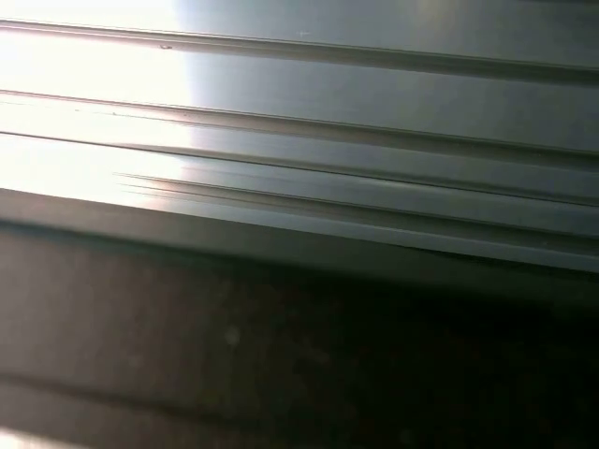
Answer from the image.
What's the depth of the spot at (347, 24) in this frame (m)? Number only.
0.179

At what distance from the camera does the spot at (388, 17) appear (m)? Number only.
0.175

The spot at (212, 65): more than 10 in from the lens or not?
No

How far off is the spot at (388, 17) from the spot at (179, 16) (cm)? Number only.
10.6

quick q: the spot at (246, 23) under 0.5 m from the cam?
Yes

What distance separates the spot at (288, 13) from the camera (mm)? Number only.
183

